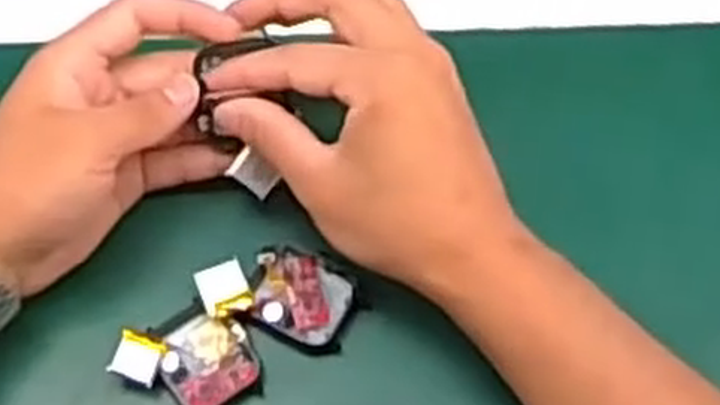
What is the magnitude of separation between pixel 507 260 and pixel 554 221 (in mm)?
108

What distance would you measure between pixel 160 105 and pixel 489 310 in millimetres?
151

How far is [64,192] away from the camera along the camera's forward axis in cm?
44.0

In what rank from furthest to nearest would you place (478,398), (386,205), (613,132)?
(613,132)
(478,398)
(386,205)

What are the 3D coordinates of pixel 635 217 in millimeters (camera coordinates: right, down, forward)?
(120, 7, 532)

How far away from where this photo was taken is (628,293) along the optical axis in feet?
1.713

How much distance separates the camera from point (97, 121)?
17.57 inches

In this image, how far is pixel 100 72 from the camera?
1.526 ft

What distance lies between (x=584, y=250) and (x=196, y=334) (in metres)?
0.176

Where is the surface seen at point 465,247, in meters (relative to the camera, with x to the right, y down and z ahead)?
(0.038, 0.016, 0.433)

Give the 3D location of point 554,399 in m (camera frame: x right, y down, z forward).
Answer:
(0.069, 0.070, 0.423)

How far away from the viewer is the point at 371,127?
432 millimetres

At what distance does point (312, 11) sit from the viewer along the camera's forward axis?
46.7cm

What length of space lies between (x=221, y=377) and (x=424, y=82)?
0.141m

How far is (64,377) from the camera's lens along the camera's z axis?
0.471 meters

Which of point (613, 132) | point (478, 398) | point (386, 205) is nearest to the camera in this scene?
point (386, 205)

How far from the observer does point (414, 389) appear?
0.477m

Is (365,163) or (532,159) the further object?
(532,159)

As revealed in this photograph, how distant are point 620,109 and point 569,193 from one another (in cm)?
4.3

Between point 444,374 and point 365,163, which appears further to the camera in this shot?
point 444,374

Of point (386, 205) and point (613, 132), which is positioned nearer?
point (386, 205)

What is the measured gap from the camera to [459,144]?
0.443 metres

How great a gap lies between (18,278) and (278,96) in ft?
0.408
